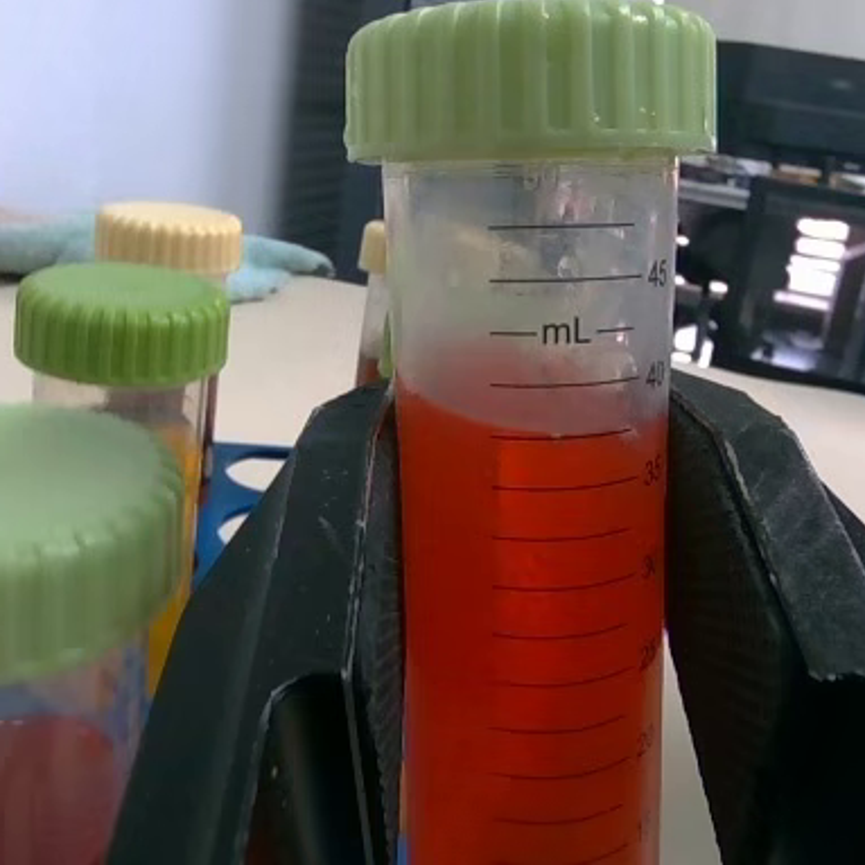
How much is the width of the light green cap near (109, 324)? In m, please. 0.035m
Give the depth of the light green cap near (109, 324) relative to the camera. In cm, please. 14.5cm
